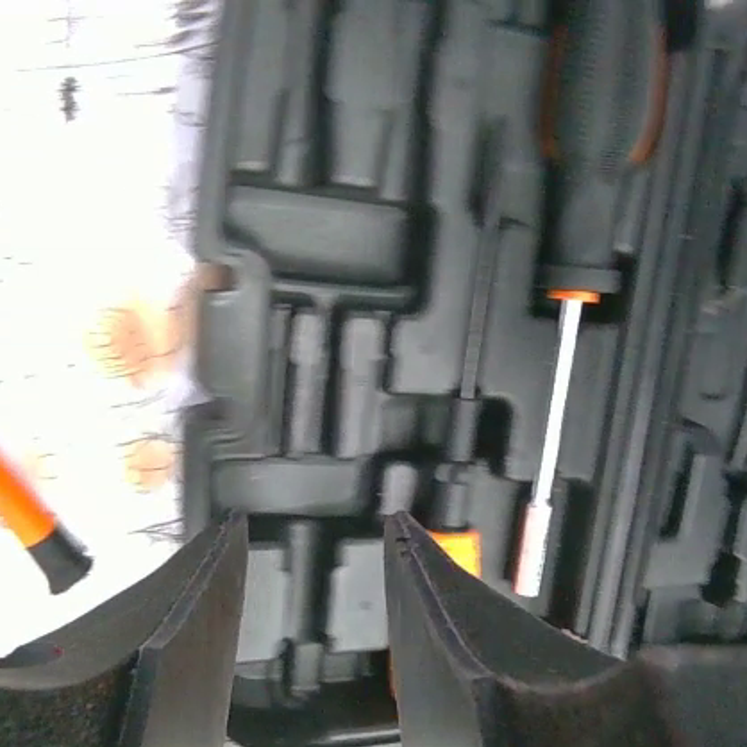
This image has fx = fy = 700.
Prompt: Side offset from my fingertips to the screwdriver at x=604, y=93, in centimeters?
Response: Right 8.3 cm

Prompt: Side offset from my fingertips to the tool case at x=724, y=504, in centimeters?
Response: Right 15.0 cm

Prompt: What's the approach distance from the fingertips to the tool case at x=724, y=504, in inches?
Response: 2.5 in

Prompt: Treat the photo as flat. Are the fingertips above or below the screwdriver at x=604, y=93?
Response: Below

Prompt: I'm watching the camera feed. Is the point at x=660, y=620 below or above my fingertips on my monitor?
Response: Below

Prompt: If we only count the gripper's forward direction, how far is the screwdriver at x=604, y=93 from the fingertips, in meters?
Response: 0.119 m

